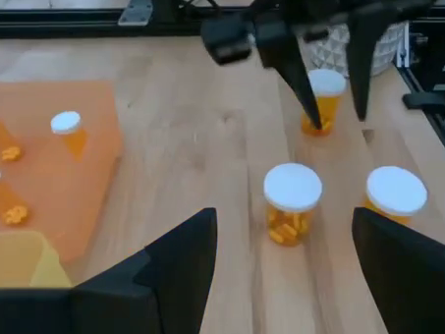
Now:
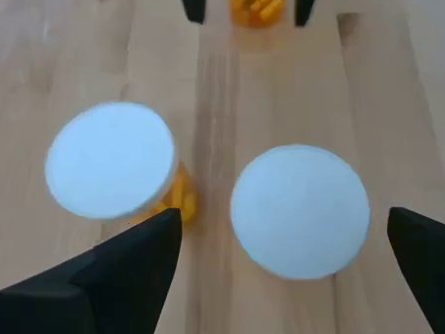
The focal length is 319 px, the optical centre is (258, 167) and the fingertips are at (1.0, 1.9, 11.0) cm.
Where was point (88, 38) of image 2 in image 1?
[221, 141]
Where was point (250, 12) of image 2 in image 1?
[315, 127]
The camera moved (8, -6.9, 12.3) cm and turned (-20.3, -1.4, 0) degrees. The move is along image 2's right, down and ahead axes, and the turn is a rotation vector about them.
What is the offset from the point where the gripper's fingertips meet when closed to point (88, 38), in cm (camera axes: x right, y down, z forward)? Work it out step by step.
Match in image 1: (221, 141)
Lens distortion: small
With the camera's turn undone = (221, 141) rotated by (20.3, 1.4, 0) degrees = (226, 19)
Disparity in x = 226 - 88 = 138 px
Pixels from centre = 226 - 258 = -32 px
Depth = (focal length * move right - pixels from centre * move ahead) / disparity = (319 * 8 - (-32) * 12.3) / 138 = (2552 - (-393.6)) / 138 = 2945.6 / 138 = 21.3 cm
Right of the camera = (x - centre x) * depth / focal length = (88 - 258) * 21.3 / 319 = -11.4 cm
Down from the camera = (y - centre y) * depth / focal length = (38 - 167) * 21.3 / 319 = -8.6 cm
From the fingertips = (right, down, depth) - fingertips = (-11.4, -8.6, 21.3) - (1.0, 1.9, 11.0) = (-12.4, -10.5, 10.3) cm
Between the fingers? no
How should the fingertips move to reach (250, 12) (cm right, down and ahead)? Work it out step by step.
Match in image 1: (315, 127)
Lens distortion: small
With the camera's turn undone = (315, 127) rotated by (20.3, 1.4, 0) degrees = (330, 1)
Disparity in x = 330 - 250 = 80 px
Pixels from centre = 330 - 258 = 72 px
Depth = (focal length * move right - pixels from centre * move ahead) / disparity = (319 * 8 - 72 * 12.3) / 80 = (2552 - 885.6) / 80 = 1666.4 / 80 = 20.8 cm
Right of the camera = (x - centre x) * depth / focal length = (250 - 258) * 20.8 / 319 = -0.5 cm
Down from the camera = (y - centre y) * depth / focal length = (12 - 167) * 20.8 / 319 = -10.1 cm
From the fingertips = (right, down, depth) - fingertips = (-0.5, -10.1, 20.8) - (1.0, 1.9, 11.0) = (-1.5, -12.0, 9.8) cm
Between the fingers? no
